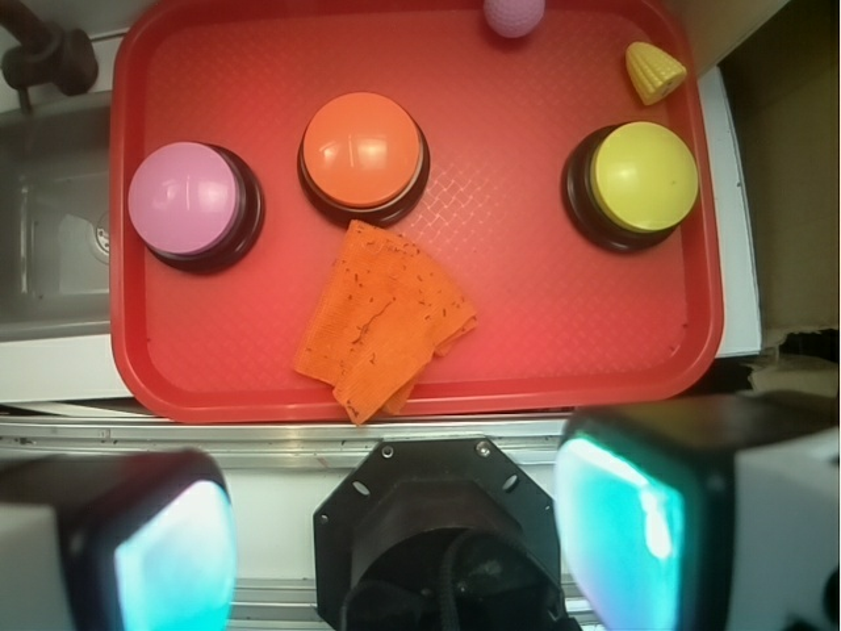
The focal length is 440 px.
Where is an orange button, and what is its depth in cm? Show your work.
Position in the image: (364, 149)
Edge pixels: (300, 149), (421, 149)
Apparent size = 421 - 300 = 121 px
Actual size: about 7.5 cm
Distance = focal length * actual size / apparent size = 440 * 7.5 / 121 = 27.3 cm
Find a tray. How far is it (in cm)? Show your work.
Position in the image: (146, 78)
Edge pixels: (111, 212), (712, 212)
Apparent size = 712 - 111 = 601 px
Actual size: about 41.1 cm
Distance = focal length * actual size / apparent size = 440 * 41.1 / 601 = 30.1 cm
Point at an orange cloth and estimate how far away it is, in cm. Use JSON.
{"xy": [381, 321], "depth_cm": 26.7}
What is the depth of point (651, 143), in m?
0.263
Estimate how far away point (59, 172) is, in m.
0.292
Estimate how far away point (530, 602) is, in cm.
19.3
